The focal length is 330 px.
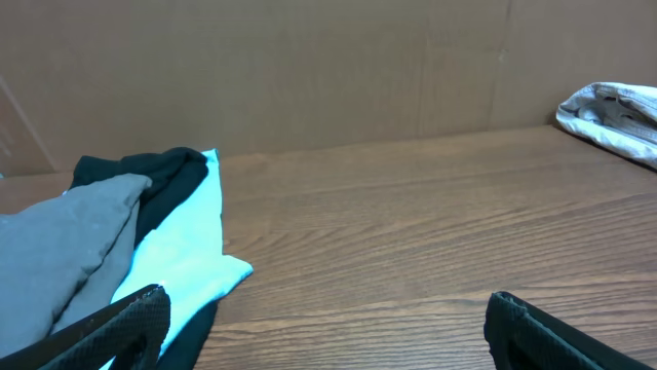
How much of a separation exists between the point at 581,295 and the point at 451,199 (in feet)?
0.59

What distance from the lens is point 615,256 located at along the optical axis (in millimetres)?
339

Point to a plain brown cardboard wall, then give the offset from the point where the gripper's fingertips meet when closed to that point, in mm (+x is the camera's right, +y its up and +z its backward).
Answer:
[309, 72], offset (-33, 222, -458)

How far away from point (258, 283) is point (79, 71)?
17.89 inches

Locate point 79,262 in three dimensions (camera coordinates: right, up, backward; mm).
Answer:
(-244, -74, -321)

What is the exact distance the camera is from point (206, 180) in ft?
1.74

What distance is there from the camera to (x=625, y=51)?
611 mm

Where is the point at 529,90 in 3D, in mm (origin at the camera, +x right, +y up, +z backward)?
(376, 180, -625)

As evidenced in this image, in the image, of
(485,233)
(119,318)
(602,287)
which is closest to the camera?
(119,318)

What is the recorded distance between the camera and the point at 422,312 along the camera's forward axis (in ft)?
0.96

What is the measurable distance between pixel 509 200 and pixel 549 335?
0.41 metres

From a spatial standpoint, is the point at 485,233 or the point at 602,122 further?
the point at 602,122

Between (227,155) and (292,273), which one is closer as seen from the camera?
(292,273)

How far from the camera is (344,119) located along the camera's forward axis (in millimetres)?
605

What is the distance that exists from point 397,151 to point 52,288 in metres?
0.49

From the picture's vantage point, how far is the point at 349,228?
1.333 ft

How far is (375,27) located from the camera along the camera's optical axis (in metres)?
0.53

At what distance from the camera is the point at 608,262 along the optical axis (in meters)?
0.33
